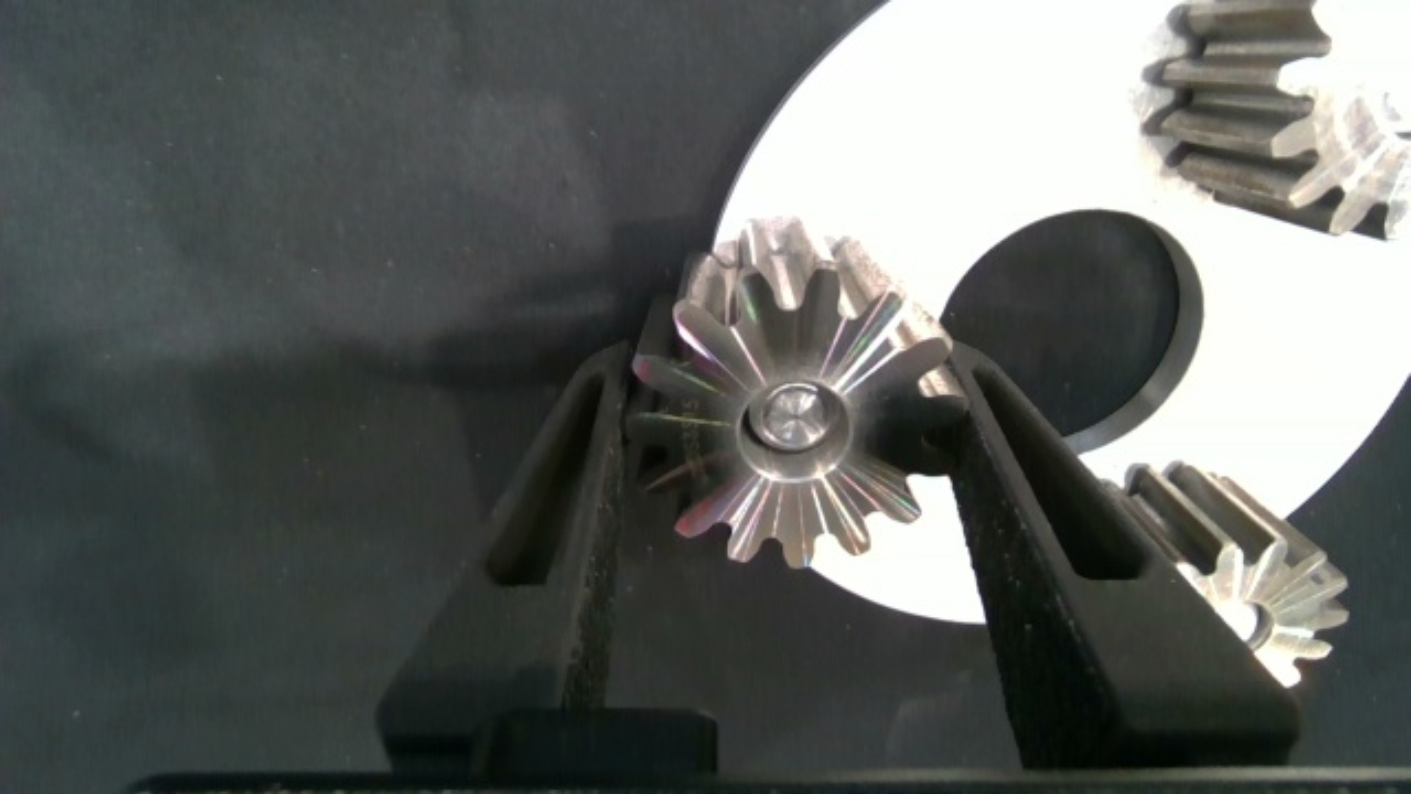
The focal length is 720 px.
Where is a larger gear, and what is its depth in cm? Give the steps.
Position in the image: (805, 387)
Edge pixels: (732, 530), (864, 254)
Size in pixels = sqrt((864 - 732)**2 + (530 - 254)**2) = 306 px
True size ~ 4.8 cm
Distance = focal length * true size / size in pixels = 720 * 4.8 / 306 = 11.3 cm
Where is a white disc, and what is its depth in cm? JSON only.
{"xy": [953, 133], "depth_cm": 11.5}
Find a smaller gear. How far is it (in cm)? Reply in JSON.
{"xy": [1266, 576], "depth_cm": 12.5}
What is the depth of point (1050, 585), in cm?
7.6
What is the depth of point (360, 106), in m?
0.12
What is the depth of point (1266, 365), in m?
0.14
